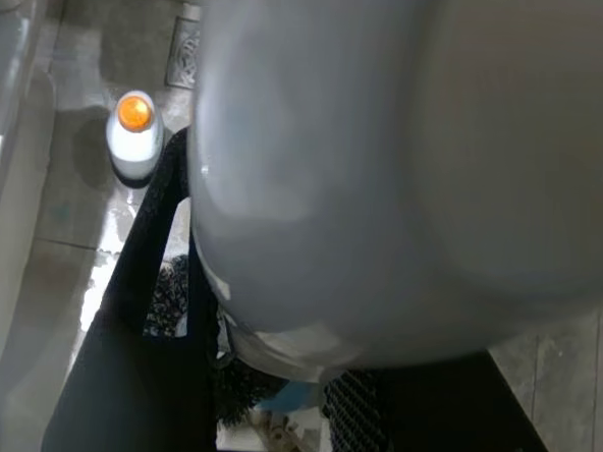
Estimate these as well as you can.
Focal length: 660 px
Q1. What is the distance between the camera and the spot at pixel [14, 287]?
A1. Around 79.3 centimeters.

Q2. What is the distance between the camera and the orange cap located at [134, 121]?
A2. Around 59.5 centimeters.

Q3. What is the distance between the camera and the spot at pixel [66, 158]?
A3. Around 84.0 centimeters.

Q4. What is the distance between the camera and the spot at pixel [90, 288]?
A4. Around 82.6 centimeters.

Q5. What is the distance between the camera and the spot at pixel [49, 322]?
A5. Around 81.1 centimeters.

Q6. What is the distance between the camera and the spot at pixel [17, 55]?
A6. Around 42.6 centimeters.

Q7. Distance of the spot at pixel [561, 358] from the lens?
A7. Around 91.5 centimeters.

